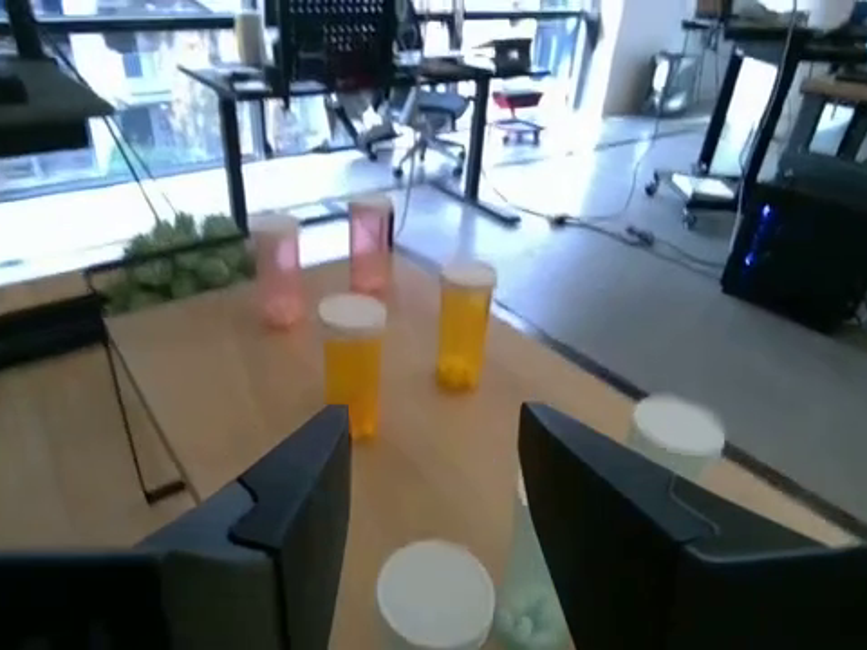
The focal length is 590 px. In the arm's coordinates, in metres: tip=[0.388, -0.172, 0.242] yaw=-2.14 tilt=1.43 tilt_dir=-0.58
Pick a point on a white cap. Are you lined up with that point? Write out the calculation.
White cap: at (436, 587)
Going straight down, the gripper lands at: (430, 574)
Error right in the picture: about 0.001 m
Error up in the picture: about -0.003 m
Picture right, in the arm's axes = (cos(yaw), sin(yaw)) = (cos(-2.14), sin(-2.14)) = (-0.539, -0.842)
Picture up, in the arm's axes = (-sin(yaw), cos(yaw)) = (0.842, -0.539)
Move = error right * picture right + error up * picture up = 0.001 * (-0.539, -0.842) + (-0.003) * (0.842, -0.539) = (-0.003, 0.001) m
New position = tip + move = (0.388, -0.172) + (-0.003, 0.001) = (0.385, -0.171) m
Length of the move = sqrt((-0.003)^2 + 0.001^2) = 0.003 m
Lined up (within 0.02 m)? 0.003 < 0.02, so yes
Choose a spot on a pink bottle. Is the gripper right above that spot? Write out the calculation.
Pink bottle: at (275, 226)
Going straight down, the gripper lands at: (430, 574)
Error right in the picture: about -0.069 m
Error up in the picture: about 0.202 m
Picture right, in the arm's axes = (cos(yaw), sin(yaw)) = (cos(-2.14), sin(-2.14)) = (-0.539, -0.842)
Picture up, in the arm's axes = (-sin(yaw), cos(yaw)) = (0.842, -0.539)
Move = error right * picture right + error up * picture up = -0.069 * (-0.539, -0.842) + 0.202 * (0.842, -0.539) = (0.207, -0.051) m
New position = tip + move = (0.388, -0.172) + (0.207, -0.051) = (0.595, -0.223) m
Length of the move = sqrt(0.207^2 + (-0.051)^2) = 0.213 m
Lined up (within 0.02 m)? 0.213 >= 0.02, so no
